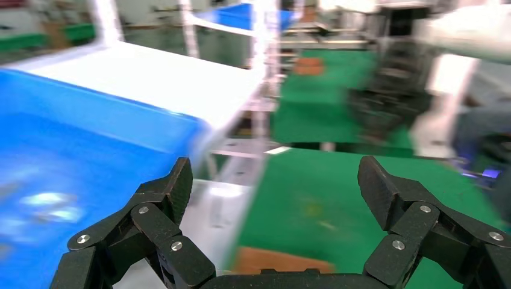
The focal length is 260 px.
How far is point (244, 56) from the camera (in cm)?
485.7
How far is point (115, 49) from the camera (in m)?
0.781
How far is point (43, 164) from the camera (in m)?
0.350
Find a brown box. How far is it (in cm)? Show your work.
Position in the image: (254, 259)
Edge pixels: (235, 260), (319, 260)
Size in pixels = 319 - 235 = 84 px
Real size ≈ 17.2 cm
Depth = focal length × real size / size in pixels = 260 × 17.2 / 84 = 53.2 cm
